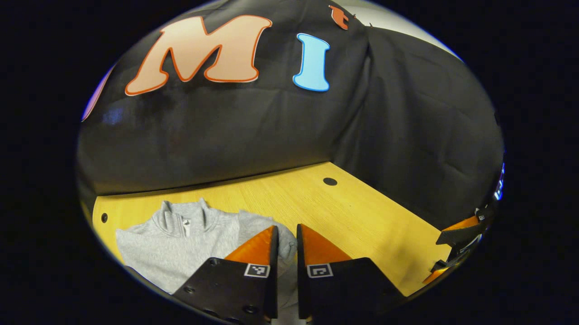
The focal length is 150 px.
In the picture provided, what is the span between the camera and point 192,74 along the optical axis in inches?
8.19

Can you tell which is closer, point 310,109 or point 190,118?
point 190,118

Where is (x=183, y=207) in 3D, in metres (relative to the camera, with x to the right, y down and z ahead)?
(-0.252, 0.113, 0.264)

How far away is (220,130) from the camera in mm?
314

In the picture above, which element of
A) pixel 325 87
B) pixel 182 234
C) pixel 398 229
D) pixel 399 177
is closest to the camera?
pixel 182 234

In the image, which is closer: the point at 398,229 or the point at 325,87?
the point at 398,229

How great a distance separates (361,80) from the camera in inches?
19.12

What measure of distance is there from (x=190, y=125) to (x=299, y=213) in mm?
359

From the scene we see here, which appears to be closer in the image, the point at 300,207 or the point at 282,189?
the point at 300,207

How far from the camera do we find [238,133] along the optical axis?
34.7cm

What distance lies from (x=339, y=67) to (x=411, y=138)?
1.514 feet

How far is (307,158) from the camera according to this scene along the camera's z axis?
1.773 ft

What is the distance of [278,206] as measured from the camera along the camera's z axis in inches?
14.12

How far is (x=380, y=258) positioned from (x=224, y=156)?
1.559 ft

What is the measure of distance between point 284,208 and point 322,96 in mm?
427

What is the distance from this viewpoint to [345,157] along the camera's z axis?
68.1 centimetres

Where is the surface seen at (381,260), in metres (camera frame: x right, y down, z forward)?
(0.200, 0.234, 0.200)

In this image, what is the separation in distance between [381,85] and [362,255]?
73.7cm

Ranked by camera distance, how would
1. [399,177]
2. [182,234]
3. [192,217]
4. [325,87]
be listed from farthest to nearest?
1. [399,177]
2. [325,87]
3. [192,217]
4. [182,234]

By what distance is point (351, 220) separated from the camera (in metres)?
0.33

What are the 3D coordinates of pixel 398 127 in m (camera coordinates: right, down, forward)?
(0.478, -0.190, 0.483)

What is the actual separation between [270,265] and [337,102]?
586mm

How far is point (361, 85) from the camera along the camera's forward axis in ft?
1.65
